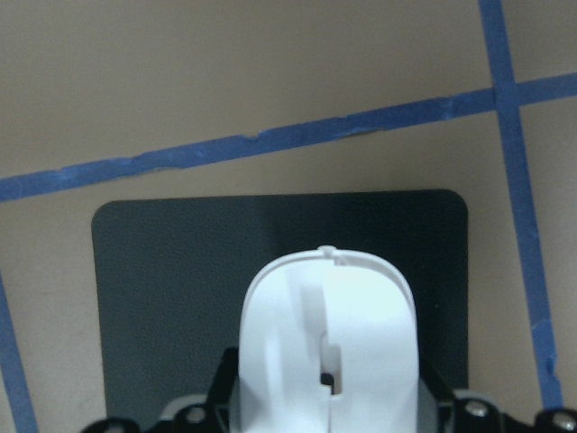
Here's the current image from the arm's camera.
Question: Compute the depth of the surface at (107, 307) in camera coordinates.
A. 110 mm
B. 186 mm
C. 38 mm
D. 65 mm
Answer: B

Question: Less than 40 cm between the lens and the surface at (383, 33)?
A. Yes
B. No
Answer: A

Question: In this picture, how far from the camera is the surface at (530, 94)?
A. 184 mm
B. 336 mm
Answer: A

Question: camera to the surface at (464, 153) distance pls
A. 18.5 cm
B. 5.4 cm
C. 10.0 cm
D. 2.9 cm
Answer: A

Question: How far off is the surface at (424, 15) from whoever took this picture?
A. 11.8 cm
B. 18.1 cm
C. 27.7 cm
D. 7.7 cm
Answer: B

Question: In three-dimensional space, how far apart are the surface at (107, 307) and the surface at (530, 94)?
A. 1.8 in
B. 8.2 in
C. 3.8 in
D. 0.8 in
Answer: B

